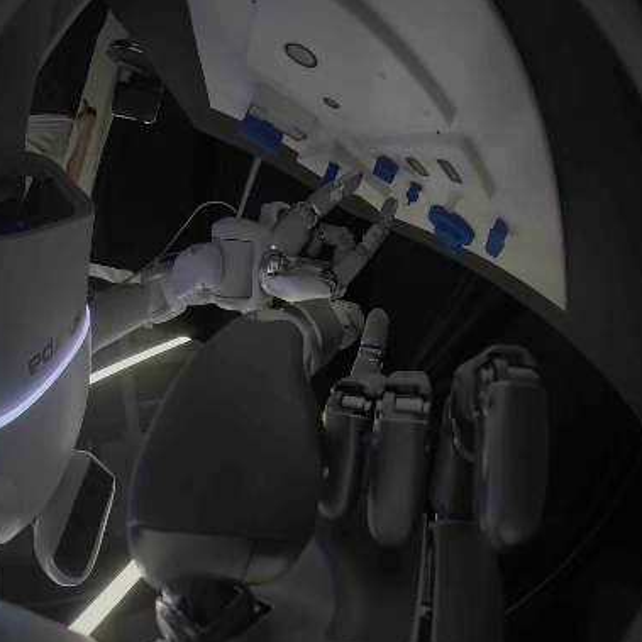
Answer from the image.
**Question:** Can you tell me whether the surface at x=351, y=109 or the surface at x=126, y=381 is closer to the camera? Reply in plain English.
**Answer:** Of the surface at x=351, y=109 and the surface at x=126, y=381, nearest the camera position is the surface at x=351, y=109.

**Question:** Is the surface at x=110, y=422 farther from the camera than the surface at x=141, y=134, or is it the other way around? Reply in plain English.
**Answer:** Between the surface at x=141, y=134 and the surface at x=110, y=422, the one that lies farther from the camera is the surface at x=110, y=422.

**Question:** Tell me the depth offset from the surface at x=185, y=121 to the surface at x=119, y=402. Use inches. Reply in plain English.
**Answer:** Measured from the camera, the surface at x=119, y=402 sits behind the surface at x=185, y=121 by 25.7 inches.

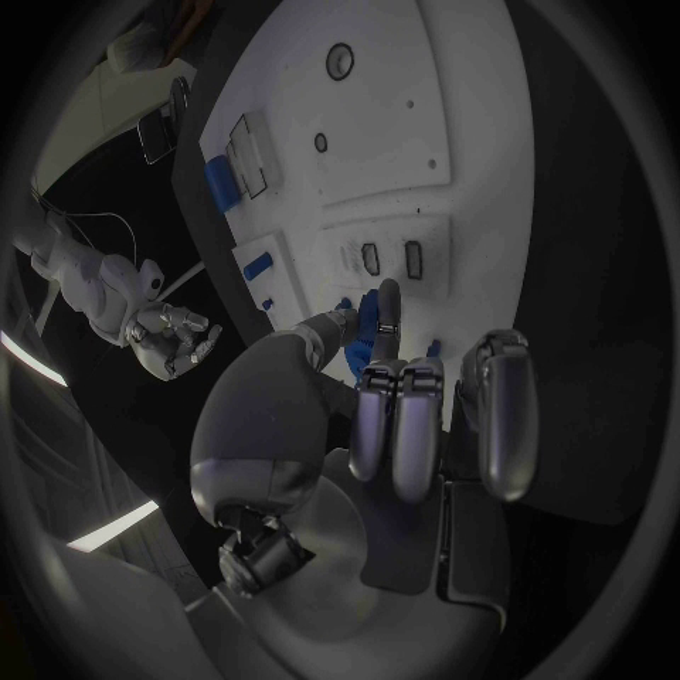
**Question:** Can you tell me whether the surface at x=267, y=225 or the surface at x=468, y=332 is closer to the camera? Reply in plain English.
**Answer:** Of the surface at x=267, y=225 and the surface at x=468, y=332, nearest the camera position is the surface at x=468, y=332.

**Question:** Is the surface at x=303, y=207 farther from the camera than the surface at x=306, y=295, or is it the other way around? Reply in plain English.
**Answer:** Between the surface at x=306, y=295 and the surface at x=303, y=207, the one that lies farther from the camera is the surface at x=306, y=295.

**Question:** Tell me the depth offset from the surface at x=333, y=162 to the surface at x=179, y=230. Use inches. Reply in plain English.
**Answer:** Measured from the camera, the surface at x=179, y=230 sits behind the surface at x=333, y=162 by 29.2 inches.

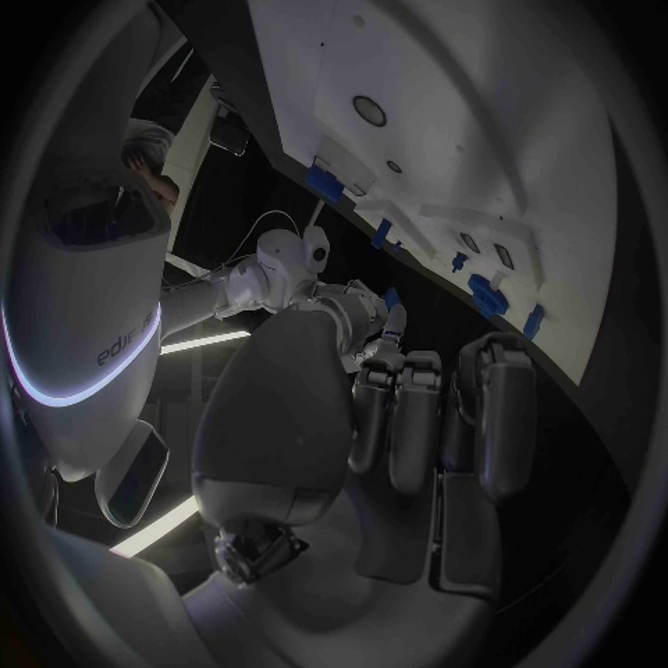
**Question:** Can you tell me whether the surface at x=188, y=251 or the surface at x=189, y=419 is closer to the camera? Reply in plain English.
**Answer:** Of the surface at x=188, y=251 and the surface at x=189, y=419, nearest the camera position is the surface at x=188, y=251.

**Question:** Is the surface at x=412, y=159 farther from the camera than the surface at x=366, y=160, or is it the other way around? Reply in plain English.
**Answer:** Between the surface at x=366, y=160 and the surface at x=412, y=159, the one that lies farther from the camera is the surface at x=366, y=160.

**Question:** Tell me the depth offset from the surface at x=476, y=203 to the surface at x=226, y=191. Use inches. Reply in plain English.
**Answer:** Measured from the camera, the surface at x=226, y=191 sits behind the surface at x=476, y=203 by 39.0 inches.

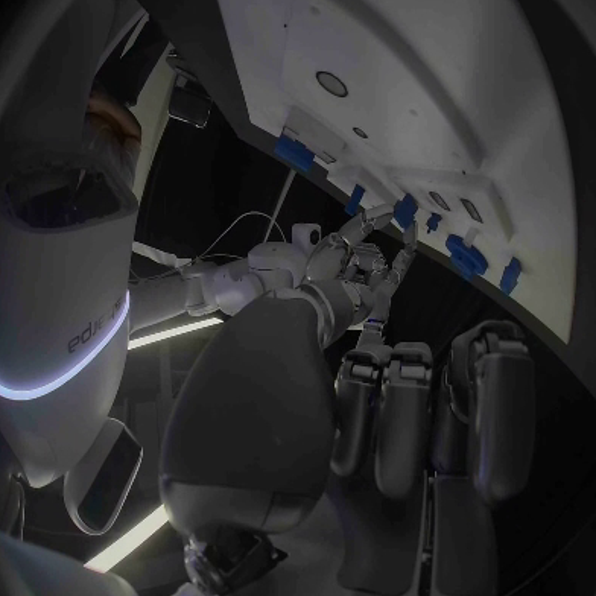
**Question:** Can you tell me whether the surface at x=441, y=174 or the surface at x=271, y=116 is closer to the camera? Reply in plain English.
**Answer:** Of the surface at x=441, y=174 and the surface at x=271, y=116, nearest the camera position is the surface at x=441, y=174.

**Question:** Is the surface at x=222, y=190 farther from the camera than the surface at x=260, y=137, or is it the other way around? Reply in plain English.
**Answer:** Between the surface at x=260, y=137 and the surface at x=222, y=190, the one that lies farther from the camera is the surface at x=222, y=190.

**Question:** Tell me the depth offset from the surface at x=482, y=266 to the surface at x=139, y=356. Use inches. Reply in plain English.
**Answer:** Measured from the camera, the surface at x=139, y=356 sits behind the surface at x=482, y=266 by 67.1 inches.

